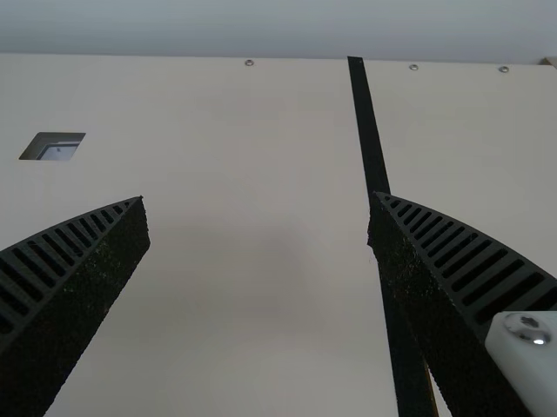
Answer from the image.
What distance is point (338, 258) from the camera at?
32.2 cm.
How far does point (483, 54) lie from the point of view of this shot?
57.5 cm.
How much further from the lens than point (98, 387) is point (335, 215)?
10.2 cm.
